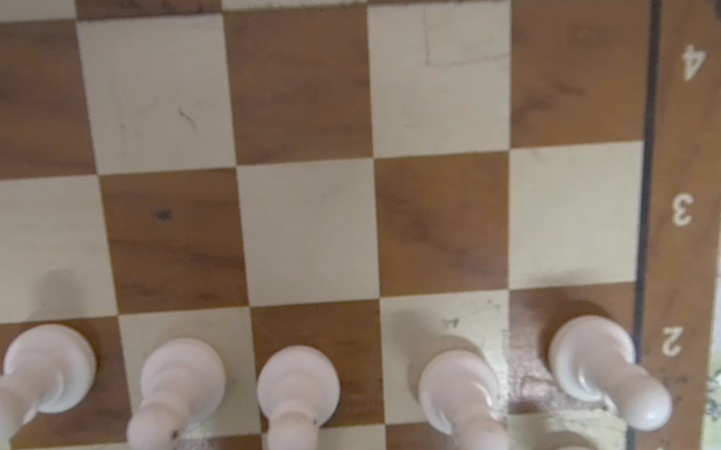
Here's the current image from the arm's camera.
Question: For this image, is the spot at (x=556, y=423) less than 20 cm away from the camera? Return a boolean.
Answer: true

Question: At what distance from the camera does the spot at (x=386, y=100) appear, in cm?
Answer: About 10.0 cm from the camera.

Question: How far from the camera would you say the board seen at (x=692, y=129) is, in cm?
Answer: Maybe 10.4 cm.

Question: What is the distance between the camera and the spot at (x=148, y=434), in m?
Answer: Roughly 0.082 m.

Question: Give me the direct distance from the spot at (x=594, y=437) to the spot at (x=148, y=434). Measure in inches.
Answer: It comes to 3.5 in.

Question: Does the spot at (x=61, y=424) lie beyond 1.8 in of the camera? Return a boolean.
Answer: true

